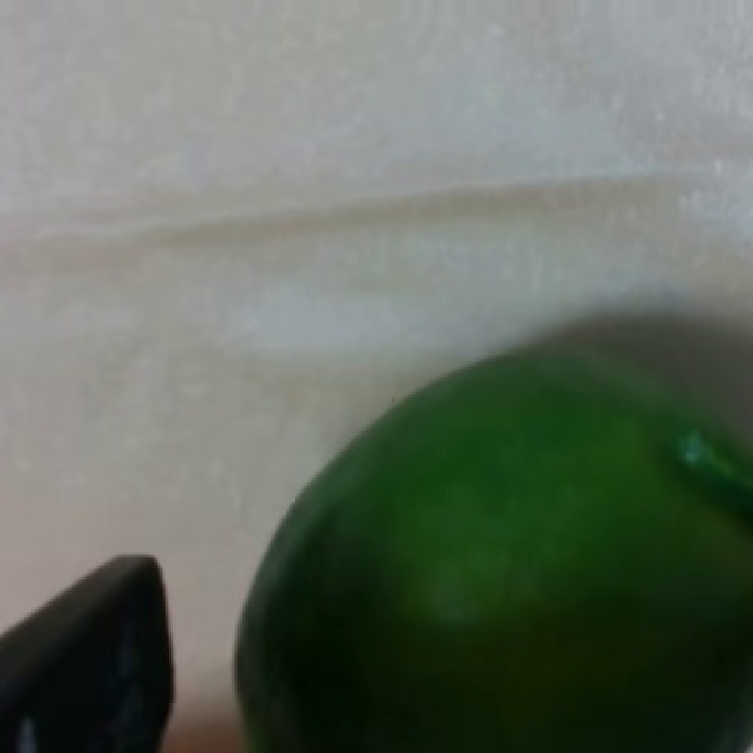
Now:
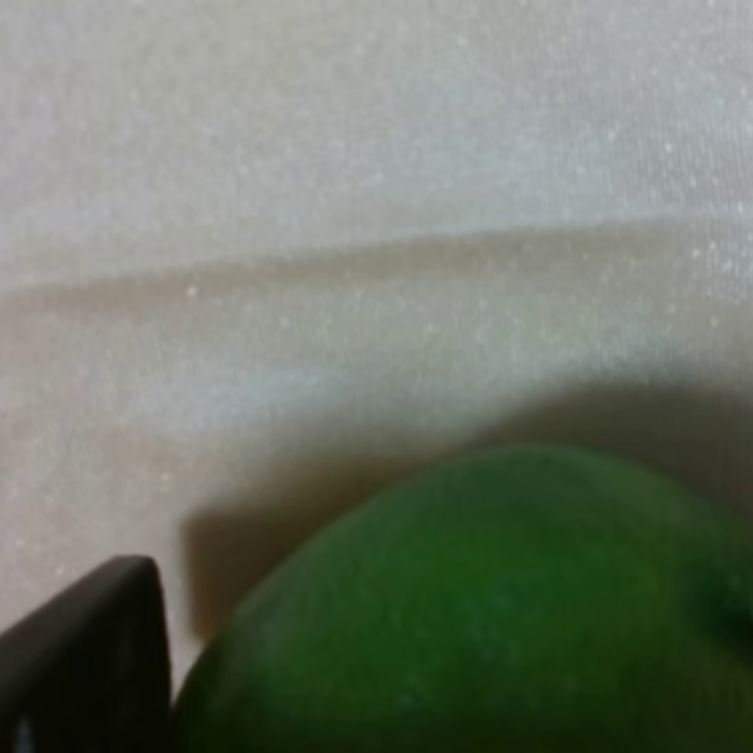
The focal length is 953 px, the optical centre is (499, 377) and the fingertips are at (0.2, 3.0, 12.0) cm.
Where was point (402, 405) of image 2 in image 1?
[444, 330]
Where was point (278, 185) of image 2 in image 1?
[348, 148]
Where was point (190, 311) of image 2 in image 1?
[276, 249]
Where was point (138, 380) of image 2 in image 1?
[234, 306]
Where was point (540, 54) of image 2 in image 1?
[557, 41]
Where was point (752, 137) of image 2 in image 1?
[728, 107]
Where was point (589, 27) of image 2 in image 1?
[596, 20]
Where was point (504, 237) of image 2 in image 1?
[528, 189]
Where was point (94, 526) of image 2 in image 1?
[194, 430]
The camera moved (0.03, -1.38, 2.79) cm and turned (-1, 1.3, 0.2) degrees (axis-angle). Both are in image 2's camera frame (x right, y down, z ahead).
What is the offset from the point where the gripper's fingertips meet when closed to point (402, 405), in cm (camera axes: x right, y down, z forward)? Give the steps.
Match in image 1: (444, 330)
Lens distortion: small
Without the rotation = (444, 330) rotated by (1, -1.3, -0.2) degrees = (422, 313)
Disparity in y = 313 - 405 = -92 px
Pixels from centre = 313 - 377 = -64 px
Depth = (focal length * move down - pixels from centre * move ahead) / disparity = (953 * (-1.38) - (-64) * 2.79) / (-92) = (-1315.14 - (-178.56)) / (-92) = -1136.58 / (-92) = 12.4 cm
Right of the camera = (x - centre x) * depth / focal length = (402 - 499) * 12.4 / 953 = -1.3 cm
Down from the camera = (y - centre y) * depth / focal length = (405 - 377) * 12.4 / 953 = 0.4 cm
From the fingertips = (right, down, depth) - fingertips = (-1.3, 0.4, 12.4) - (0.2, 3.0, 12.0) = (-1.5, -2.6, 0.4) cm
Would the fingertips close on that exact spot? no
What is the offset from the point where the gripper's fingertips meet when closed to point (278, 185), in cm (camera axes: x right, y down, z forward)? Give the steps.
Match in image 1: (348, 148)
Lens distortion: small
Without the rotation = (348, 148) rotated by (1, -1.3, -0.2) degrees = (324, 130)
Disparity in y = 130 - 185 = -55 px
Pixels from centre = 130 - 377 = -247 px
Depth = (focal length * move down - pixels from centre * move ahead) / disparity = (953 * (-1.38) - (-247) * 2.79) / (-55) = (-1315.14 - (-689.13)) / (-55) = -626.01 / (-55) = 11.4 cm
Right of the camera = (x - centre x) * depth / focal length = (278 - 499) * 11.4 / 953 = -2.6 cm
Down from the camera = (y - centre y) * depth / focal length = (185 - 377) * 11.4 / 953 = -2.3 cm
From the fingertips = (right, down, depth) - fingertips = (-2.6, -2.3, 11.4) - (0.2, 3.0, 12.0) = (-2.8, -5.3, -0.6) cm
Would the fingertips close on that exact spot? no
